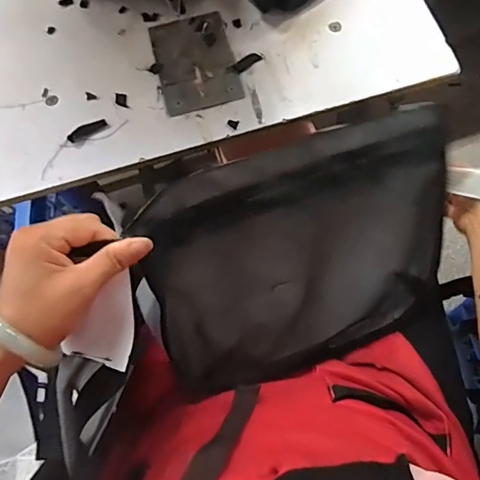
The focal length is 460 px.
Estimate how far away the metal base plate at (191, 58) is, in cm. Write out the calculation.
Endpoints: (183, 19), (207, 108)
Physical span ≈ 11.5 cm
Span in the image = √((207 − 183)² + (108 − 19)²) = 92 px
Distance = focal length × physical span / span in the image = 460 × 11.5 / 92 = 57.5 cm
